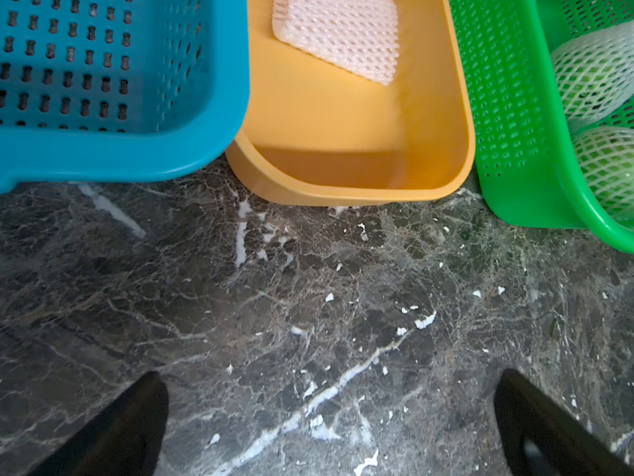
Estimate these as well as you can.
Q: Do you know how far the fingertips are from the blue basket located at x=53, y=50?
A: 8.8 inches.
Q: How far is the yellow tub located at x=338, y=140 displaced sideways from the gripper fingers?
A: 0.3 inches right.
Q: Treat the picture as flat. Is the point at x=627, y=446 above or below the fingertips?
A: Below.
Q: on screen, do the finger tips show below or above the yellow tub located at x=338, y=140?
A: Below.
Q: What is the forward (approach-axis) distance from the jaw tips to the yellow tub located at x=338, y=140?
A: 7.1 inches.
